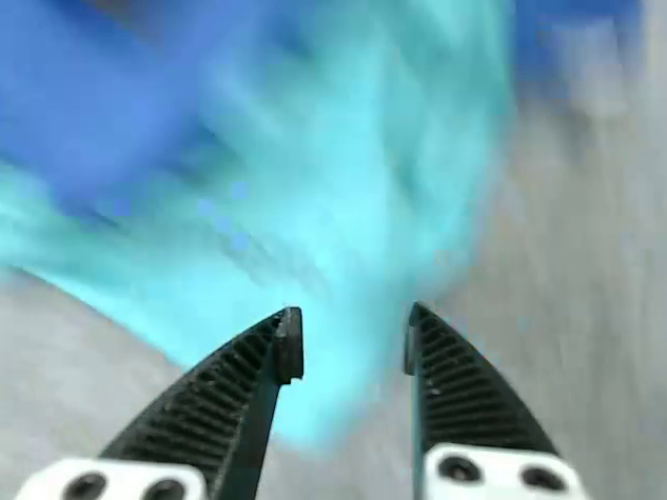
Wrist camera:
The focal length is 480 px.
**Question:** Work out how far the teal shirt near 342,187 is from pixel 322,256. Measure in mm.
**Answer:** 29 mm

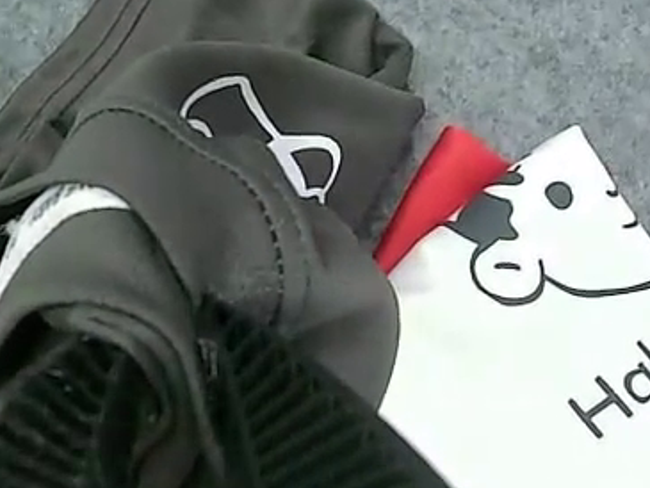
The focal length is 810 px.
**Question:** Work out how far the red shirt near 442,187 is from the folded white shirt near 583,366. Measure in mm.
**Answer:** 83 mm

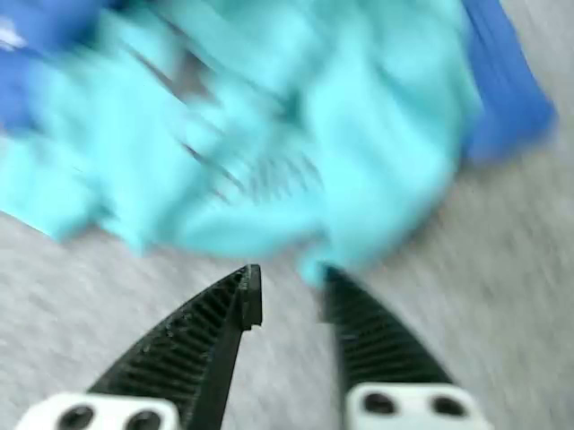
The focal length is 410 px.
**Question:** Work out how far pixel 121,50 is from the blue shirt near 508,90. Measure in mm.
**Answer:** 195 mm

